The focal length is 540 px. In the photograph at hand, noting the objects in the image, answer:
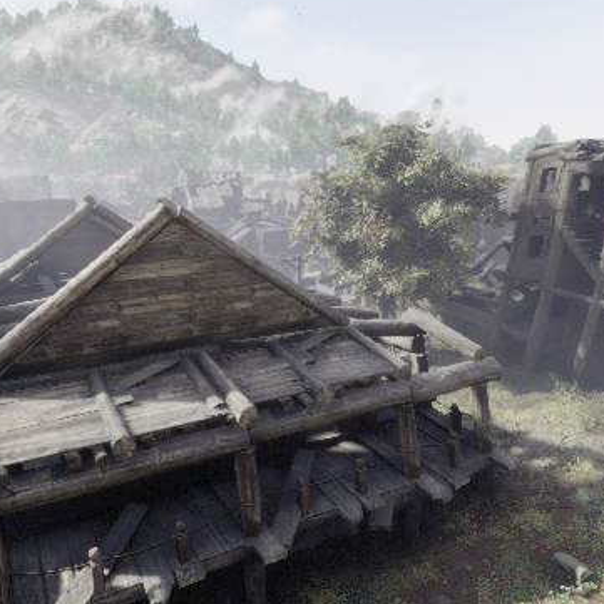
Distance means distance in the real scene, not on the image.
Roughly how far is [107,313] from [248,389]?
10.6 ft

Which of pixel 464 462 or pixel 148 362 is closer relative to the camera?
pixel 148 362

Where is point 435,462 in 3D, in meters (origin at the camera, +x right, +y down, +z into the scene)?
(3.31, 4.07, 13.29)

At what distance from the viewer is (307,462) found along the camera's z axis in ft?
41.0

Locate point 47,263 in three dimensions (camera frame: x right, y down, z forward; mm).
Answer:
(-10955, -1555, 22517)

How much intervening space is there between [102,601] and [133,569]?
0.75 metres

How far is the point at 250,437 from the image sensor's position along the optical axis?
9.99 metres

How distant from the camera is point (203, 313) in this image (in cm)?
1170

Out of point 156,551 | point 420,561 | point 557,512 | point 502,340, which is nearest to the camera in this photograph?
point 156,551

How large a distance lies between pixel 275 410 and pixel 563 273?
18.5m

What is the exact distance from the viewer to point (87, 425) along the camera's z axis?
8977 millimetres

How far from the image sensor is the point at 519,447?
16027mm

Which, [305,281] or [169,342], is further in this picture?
[305,281]

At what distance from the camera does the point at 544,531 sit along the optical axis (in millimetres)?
12194

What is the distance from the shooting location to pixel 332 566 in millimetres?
11727

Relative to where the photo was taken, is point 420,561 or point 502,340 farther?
point 502,340

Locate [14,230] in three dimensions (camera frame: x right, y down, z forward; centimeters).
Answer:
(-2426, -585, 4416)

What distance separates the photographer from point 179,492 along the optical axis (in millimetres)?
11503

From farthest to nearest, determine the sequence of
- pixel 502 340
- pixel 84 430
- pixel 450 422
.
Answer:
pixel 502 340
pixel 450 422
pixel 84 430

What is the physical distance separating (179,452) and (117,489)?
8.98 ft

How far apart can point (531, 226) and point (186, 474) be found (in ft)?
65.6

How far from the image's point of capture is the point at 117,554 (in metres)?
9.38

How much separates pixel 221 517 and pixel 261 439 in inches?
65.6
